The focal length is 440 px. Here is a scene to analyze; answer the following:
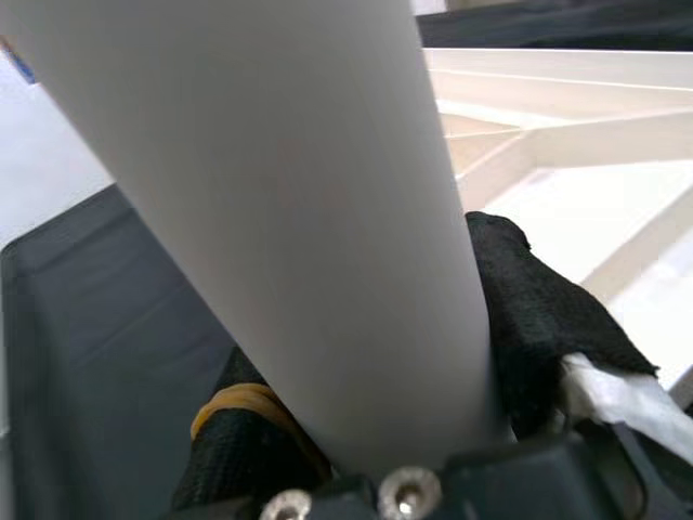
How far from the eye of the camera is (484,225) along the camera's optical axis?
0.086 meters

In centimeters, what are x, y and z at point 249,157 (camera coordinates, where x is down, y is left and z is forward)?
(-1.2, 1.2, 5.3)

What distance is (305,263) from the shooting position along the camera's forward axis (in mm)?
60

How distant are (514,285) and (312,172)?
0.113ft

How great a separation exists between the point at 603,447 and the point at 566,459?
0.010m

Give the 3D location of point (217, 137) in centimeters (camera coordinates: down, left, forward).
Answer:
(-1.4, 1.5, 5.2)

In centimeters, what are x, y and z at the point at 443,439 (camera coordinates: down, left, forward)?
(2.7, -1.4, 6.4)

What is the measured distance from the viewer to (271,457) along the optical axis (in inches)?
2.45

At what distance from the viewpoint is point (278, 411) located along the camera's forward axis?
6.4 centimetres

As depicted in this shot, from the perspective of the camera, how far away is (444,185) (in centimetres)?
6.5

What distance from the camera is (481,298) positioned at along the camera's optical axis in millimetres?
62

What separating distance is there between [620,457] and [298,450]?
0.150 feet

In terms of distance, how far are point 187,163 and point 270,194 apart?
0.011 meters

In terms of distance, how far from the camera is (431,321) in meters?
0.058

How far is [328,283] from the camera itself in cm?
6.1

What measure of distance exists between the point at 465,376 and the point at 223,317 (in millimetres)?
35

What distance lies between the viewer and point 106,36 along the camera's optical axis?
0.046m
